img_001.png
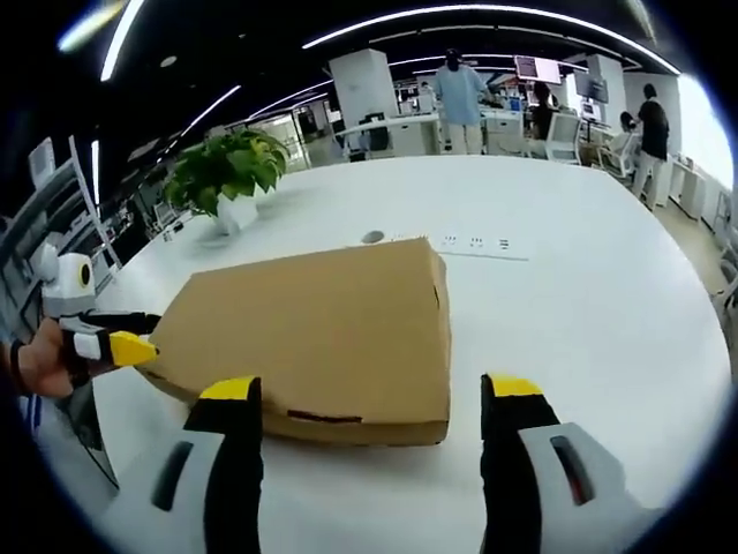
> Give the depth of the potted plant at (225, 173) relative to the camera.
48.4 cm
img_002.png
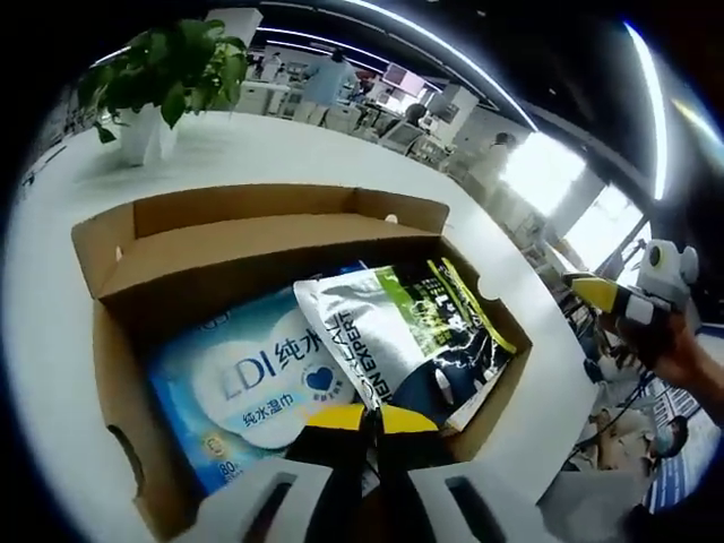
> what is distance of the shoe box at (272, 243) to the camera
14.1 cm
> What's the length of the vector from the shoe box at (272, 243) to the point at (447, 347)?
13.8 cm
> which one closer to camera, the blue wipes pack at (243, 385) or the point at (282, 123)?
the blue wipes pack at (243, 385)
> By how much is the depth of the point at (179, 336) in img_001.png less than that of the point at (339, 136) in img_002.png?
57.4 cm
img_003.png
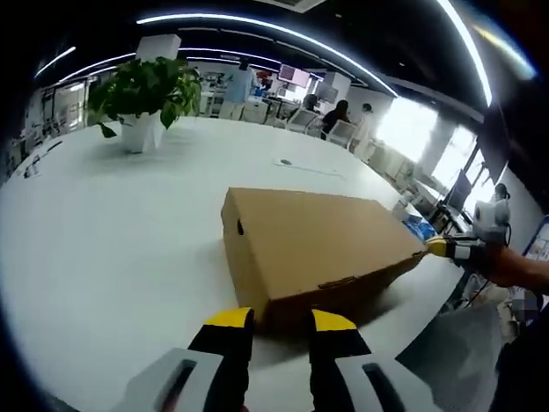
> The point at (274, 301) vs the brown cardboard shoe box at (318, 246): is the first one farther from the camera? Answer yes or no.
no
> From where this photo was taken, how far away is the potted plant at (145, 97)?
30.8 cm
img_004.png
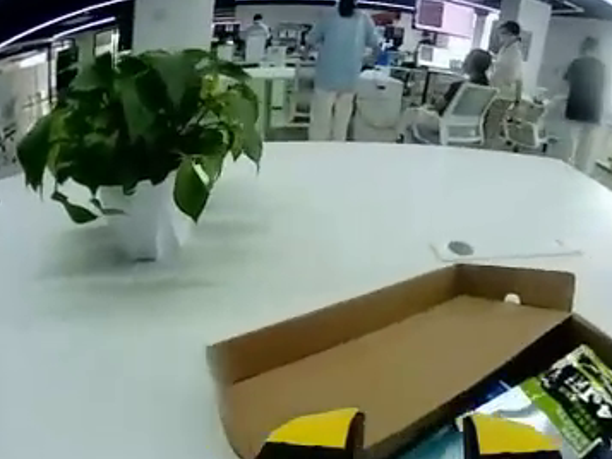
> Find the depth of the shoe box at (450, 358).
25.3 cm
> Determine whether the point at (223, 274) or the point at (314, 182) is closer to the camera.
the point at (223, 274)
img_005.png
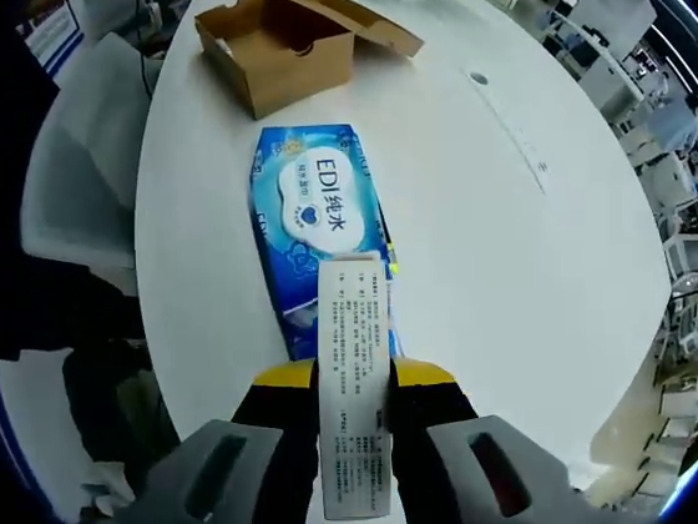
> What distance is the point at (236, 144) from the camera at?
28.6 cm
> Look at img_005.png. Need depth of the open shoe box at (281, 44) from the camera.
33.9 cm
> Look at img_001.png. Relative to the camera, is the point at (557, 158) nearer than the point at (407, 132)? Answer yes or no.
yes
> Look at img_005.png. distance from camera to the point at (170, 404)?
20.9 cm
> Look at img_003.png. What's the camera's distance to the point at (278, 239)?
15.0 cm
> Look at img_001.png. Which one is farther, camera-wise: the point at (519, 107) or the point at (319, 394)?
the point at (519, 107)
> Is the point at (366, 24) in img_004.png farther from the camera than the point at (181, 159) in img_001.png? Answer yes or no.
yes
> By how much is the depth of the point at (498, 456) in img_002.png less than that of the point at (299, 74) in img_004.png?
247.2 cm
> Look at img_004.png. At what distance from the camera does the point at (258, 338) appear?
30.7 cm
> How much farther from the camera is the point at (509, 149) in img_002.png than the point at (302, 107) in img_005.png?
329.4 cm
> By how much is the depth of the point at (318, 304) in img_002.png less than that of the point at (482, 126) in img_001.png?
179.3 cm
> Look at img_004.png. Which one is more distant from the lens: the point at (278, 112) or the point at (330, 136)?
the point at (278, 112)
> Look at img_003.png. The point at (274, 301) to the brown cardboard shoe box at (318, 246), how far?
7.1 cm
